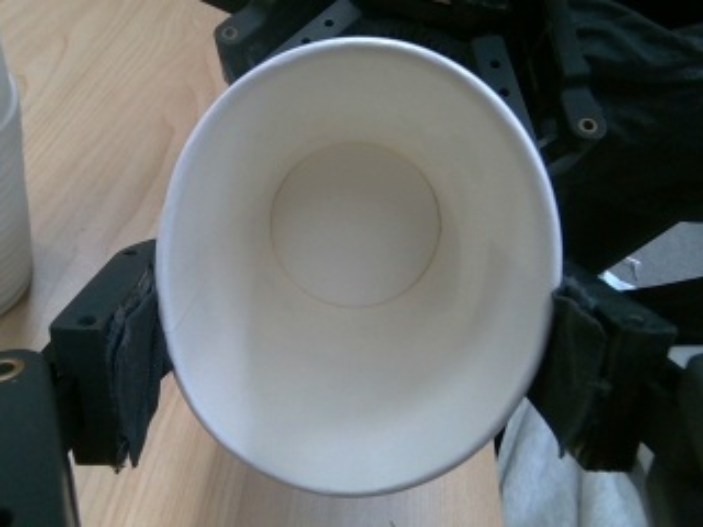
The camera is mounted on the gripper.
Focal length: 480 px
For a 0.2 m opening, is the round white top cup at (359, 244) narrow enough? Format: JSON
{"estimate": true}
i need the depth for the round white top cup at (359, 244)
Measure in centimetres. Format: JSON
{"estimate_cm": 14.6}
